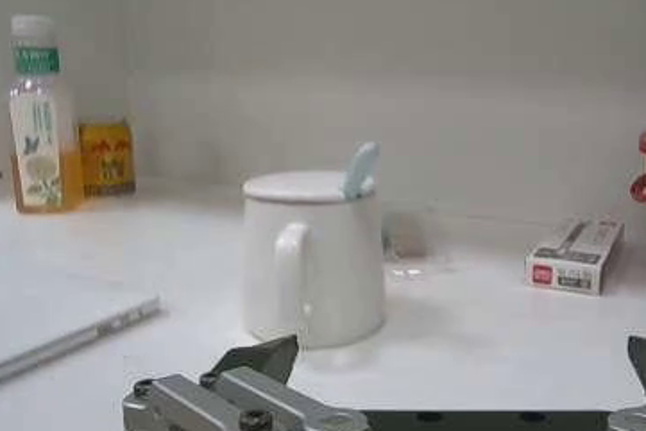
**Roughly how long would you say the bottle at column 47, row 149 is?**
0.202 m.

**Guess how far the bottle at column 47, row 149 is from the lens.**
0.722 m, roughly.

